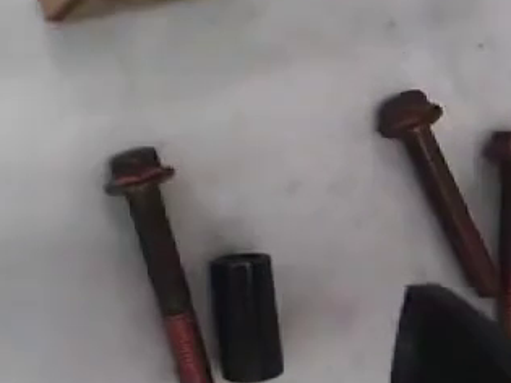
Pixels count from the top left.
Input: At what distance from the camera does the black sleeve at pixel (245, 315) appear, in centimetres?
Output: 22.0 centimetres
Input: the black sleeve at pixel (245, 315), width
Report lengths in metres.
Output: 0.017 metres
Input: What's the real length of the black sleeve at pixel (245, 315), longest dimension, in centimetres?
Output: 3.5 centimetres
